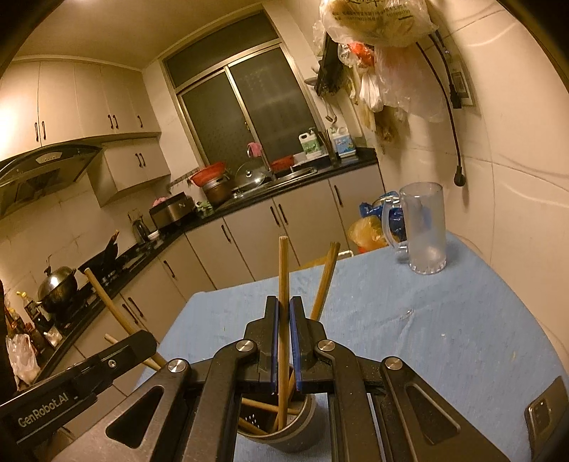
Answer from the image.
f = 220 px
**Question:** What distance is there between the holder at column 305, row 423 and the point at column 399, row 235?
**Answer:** 75.0 centimeters

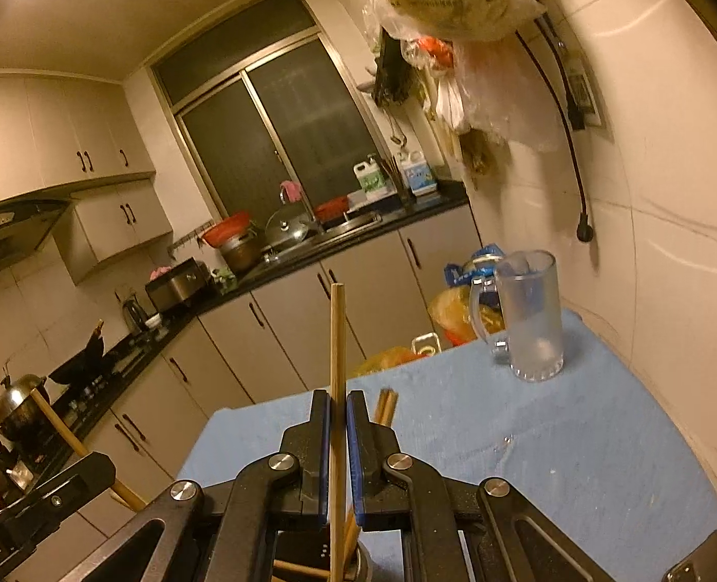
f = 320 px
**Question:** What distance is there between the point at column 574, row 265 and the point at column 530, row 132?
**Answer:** 31.9 centimeters

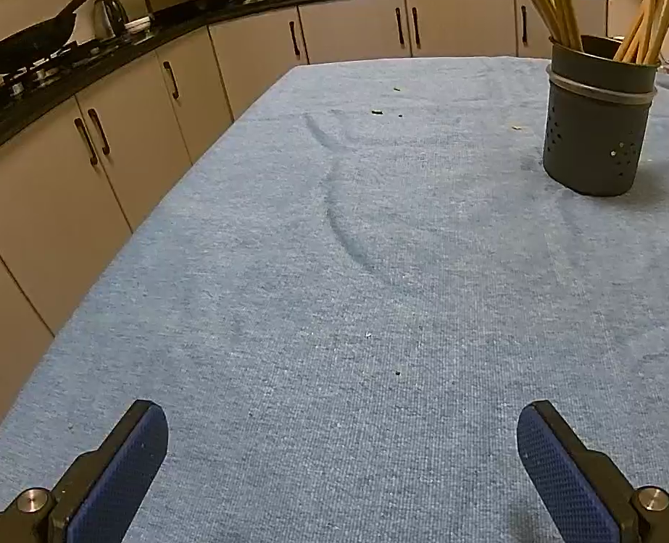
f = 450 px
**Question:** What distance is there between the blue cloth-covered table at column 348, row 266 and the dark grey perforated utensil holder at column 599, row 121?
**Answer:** 18.9 centimeters

